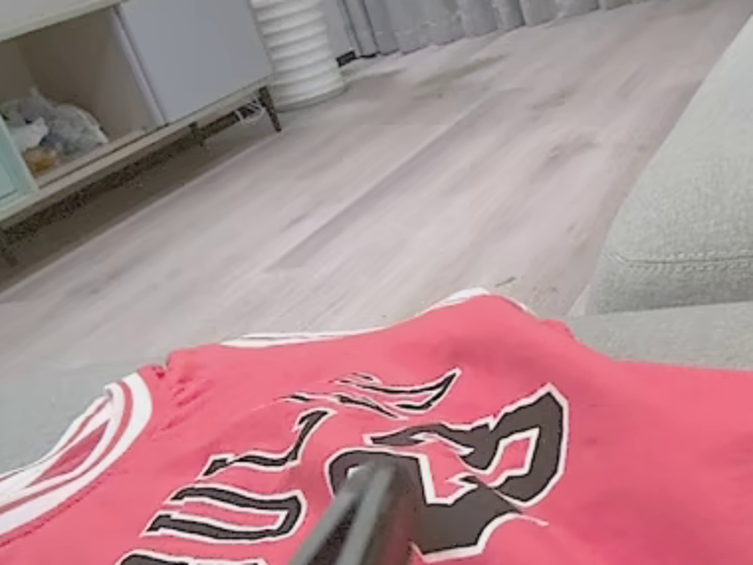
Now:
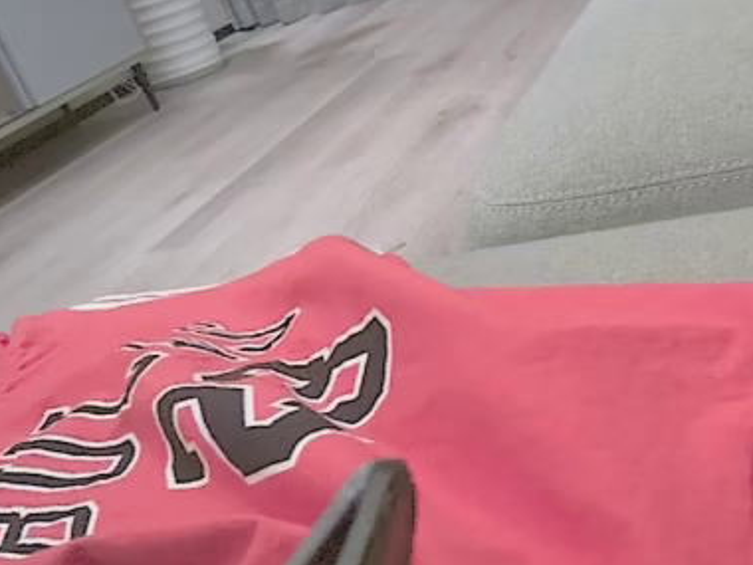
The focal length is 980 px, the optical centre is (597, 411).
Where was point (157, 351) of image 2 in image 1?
[325, 407]
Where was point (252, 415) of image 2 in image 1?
[432, 491]
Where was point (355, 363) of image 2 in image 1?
[526, 437]
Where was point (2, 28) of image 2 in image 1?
[142, 48]
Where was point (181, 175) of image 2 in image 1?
[299, 196]
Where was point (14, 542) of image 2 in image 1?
out of view
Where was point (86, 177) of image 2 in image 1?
[208, 193]
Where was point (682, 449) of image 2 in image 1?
out of view
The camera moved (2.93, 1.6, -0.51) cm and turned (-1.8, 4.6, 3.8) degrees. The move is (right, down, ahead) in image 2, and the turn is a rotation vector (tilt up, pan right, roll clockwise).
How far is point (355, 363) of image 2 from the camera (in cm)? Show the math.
Match in image 1: (526, 437)
Lens distortion: small
With the camera's turn undone = (526, 437) rotated by (1.8, -4.6, -3.8) degrees = (447, 414)
Shift in x = 447 - 355 = 92 px
Pixels from centre = 447 - 597 = -150 px
Depth = (focal length * move right - pixels from centre * move ahead) / shift = (980 * 2.93 - (-150) * (-0.51)) / 92 = (2871.4 - 76.5) / 92 = 2794.9 / 92 = 30.4 cm
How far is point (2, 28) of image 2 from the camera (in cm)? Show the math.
Match in image 1: (142, 48)
Lens distortion: too large to triangulate
Depth by eye ≈ 233.3 cm
